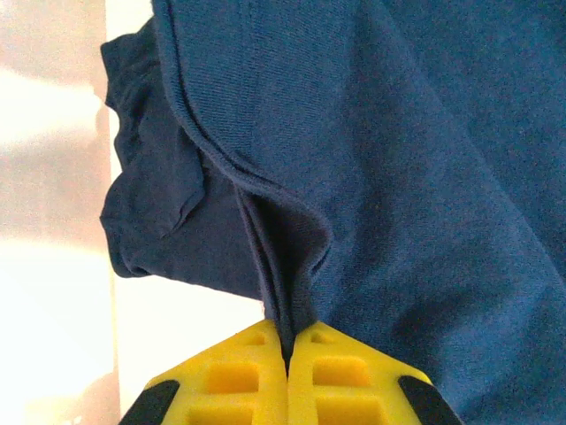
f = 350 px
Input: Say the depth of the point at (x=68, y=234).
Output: Approximately 18.1 in.
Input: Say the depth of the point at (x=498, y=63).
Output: Approximately 6.2 in.
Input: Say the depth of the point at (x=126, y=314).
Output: Approximately 18.2 in.
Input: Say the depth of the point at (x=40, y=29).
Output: Approximately 17.3 in.
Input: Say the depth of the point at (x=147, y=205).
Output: Approximately 14.4 in.
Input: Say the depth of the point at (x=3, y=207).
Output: Approximately 16.2 in.
